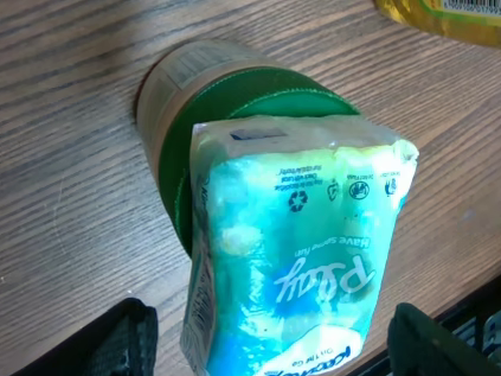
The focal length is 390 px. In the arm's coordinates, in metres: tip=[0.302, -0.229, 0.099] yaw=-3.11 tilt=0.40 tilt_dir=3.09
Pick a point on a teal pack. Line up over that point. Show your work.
Teal pack: pixel (297, 266)
Spot straight below the gripper: (265, 320)
Gap right in the picture ~ 0.007 m
Gap up in the picture ~ 0.018 m
Picture right, in the arm's axes = (cos(yaw), sin(yaw)) = (cos(-3.11), sin(-3.11)) = (-1.000, -0.032)
Picture up, in the arm's axes = (-sin(yaw), cos(yaw)) = (0.032, -1.000)
Move = gap right * picture right + gap up * picture up = 0.007 * (-1.000, -0.032) + 0.018 * (0.032, -1.000) = (-0.006, -0.018) m
Goal = tip + move = (0.302, -0.229) + (-0.006, -0.018) = (0.296, -0.247) m
Length of the move = sqrt((-0.006)**2 + (-0.018)**2) = 0.019 m
Lined up before the move (within 0.02 m)? 0.019 < 0.02, so yes
